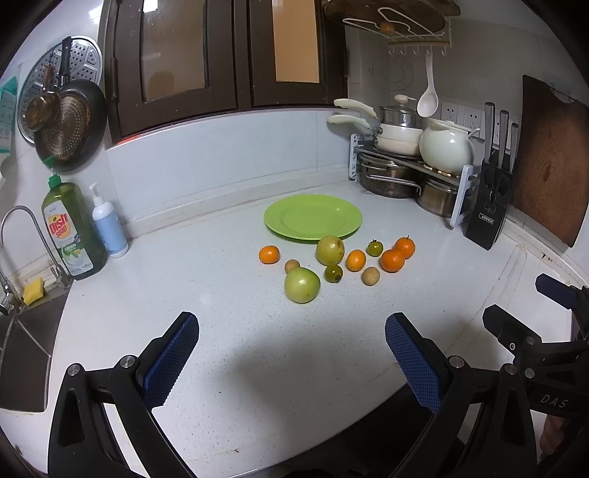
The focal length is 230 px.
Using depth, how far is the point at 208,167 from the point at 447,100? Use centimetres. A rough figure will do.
The distance is about 75 centimetres.
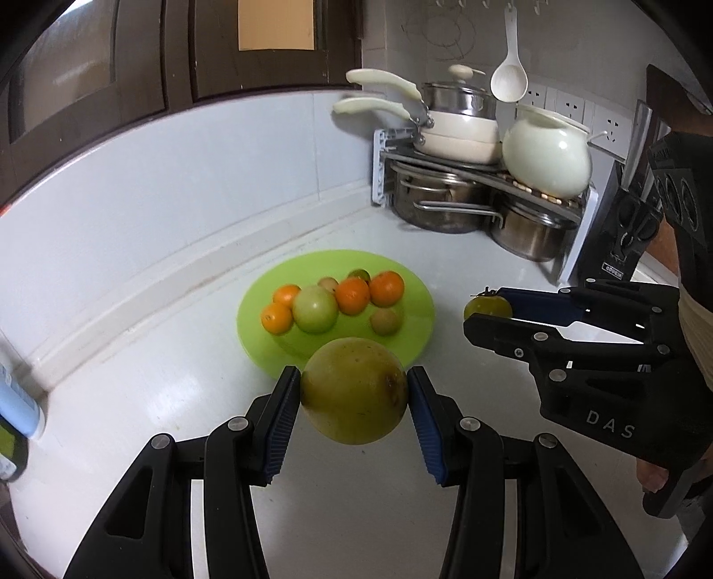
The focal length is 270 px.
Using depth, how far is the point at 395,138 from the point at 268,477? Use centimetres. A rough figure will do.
The distance is about 56 centimetres.
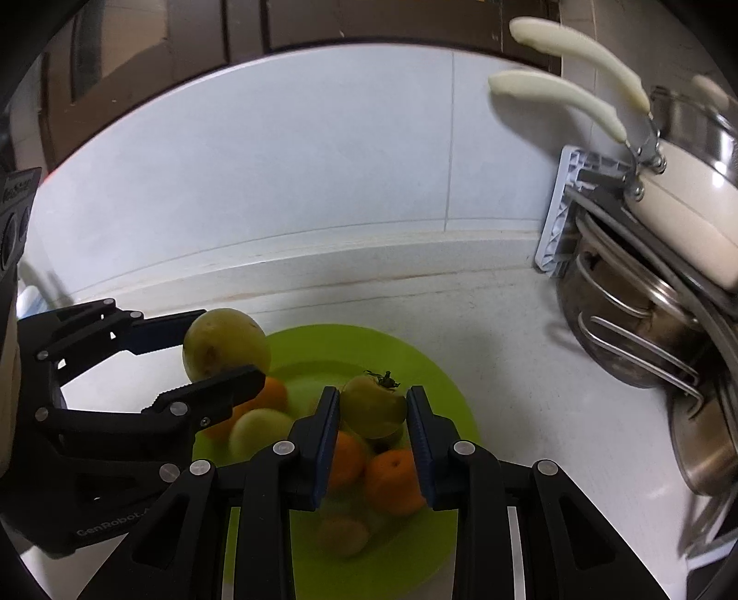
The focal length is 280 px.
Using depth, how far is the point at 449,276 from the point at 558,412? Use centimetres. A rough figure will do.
The distance is about 19 centimetres.
